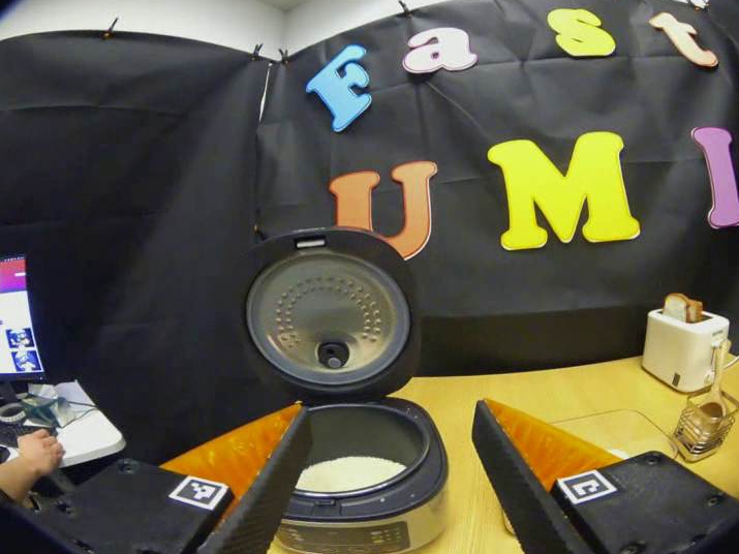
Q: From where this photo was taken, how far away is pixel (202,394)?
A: Around 83.9 cm
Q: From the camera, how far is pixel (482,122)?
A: Around 71.0 cm
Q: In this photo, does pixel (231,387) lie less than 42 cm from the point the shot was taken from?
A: Nope
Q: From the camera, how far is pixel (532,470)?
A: Around 7.7 cm
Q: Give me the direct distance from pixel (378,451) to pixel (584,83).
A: Around 97.0 cm
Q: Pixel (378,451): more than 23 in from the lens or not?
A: Nope
